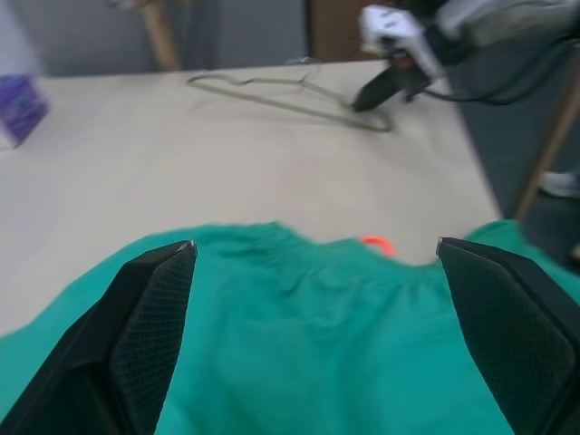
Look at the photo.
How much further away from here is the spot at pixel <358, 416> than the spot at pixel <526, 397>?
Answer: around 4.5 inches
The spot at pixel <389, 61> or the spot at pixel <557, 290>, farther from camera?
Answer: the spot at pixel <389, 61>
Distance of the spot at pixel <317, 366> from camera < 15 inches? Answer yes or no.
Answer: yes
